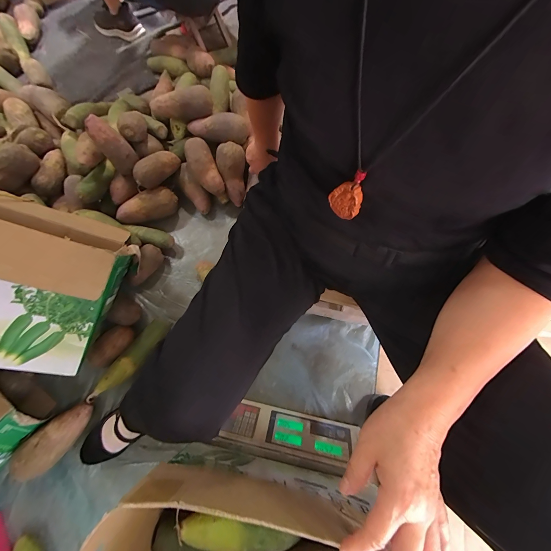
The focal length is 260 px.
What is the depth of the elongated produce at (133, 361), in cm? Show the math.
Edge pixels: (164, 321), (89, 403)
Real size ≈ 26.2 cm
Size in the image = sqrt((164 - 89)^2 + (403 - 321)^2) = 111 px
Depth = focal length * real size / size in the image = 260 * 26.2 / 111 = 61.4 cm
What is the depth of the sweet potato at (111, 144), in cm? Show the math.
Edge pixels: (88, 116), (132, 169)
Real size ≈ 17.8 cm
Size in the image = sqrt((132 - 88)^2 + (169 - 116)^2) = 69 px
Depth = focal length * real size / size in the image = 260 * 17.8 / 69 = 67.1 cm
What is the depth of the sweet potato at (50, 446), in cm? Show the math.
Edge pixels: (11, 477), (93, 405)
Real size ≈ 23.8 cm
Size in the image = sqrt((93 - 11)^2 + (477 - 405)^2) = 109 px
Depth = focal length * real size / size in the image = 260 * 23.8 / 109 = 56.8 cm
